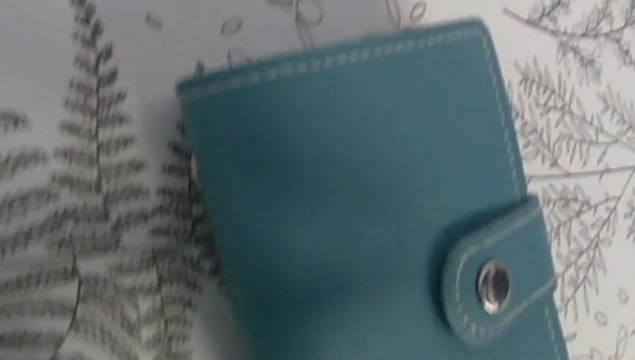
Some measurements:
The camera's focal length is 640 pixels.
the depth at the spot at pixel (559, 306) (cm)? Tell me briefly.
18 cm.
distance the spot at pixel (559, 306) and the spot at pixel (321, 297)
Measure in cm. Tell me briefly.
Around 10 cm, point to point.
Where along the depth axis is the spot at pixel (154, 15), counting from the camera (cm)? Tell me briefly.
Estimated at 11 cm.
Determine whether the spot at pixel (618, 161) is located at a distance greater than 31 cm from the camera. Write 1 for yes and 0 for no.
0
please estimate depth for the spot at pixel (286, 18)
Measure in cm. Tell me briefly.
13 cm, roughly.
Please report the distance between the lens and the spot at pixel (612, 50). Measure in cm. Tell me briefly.
21 cm.
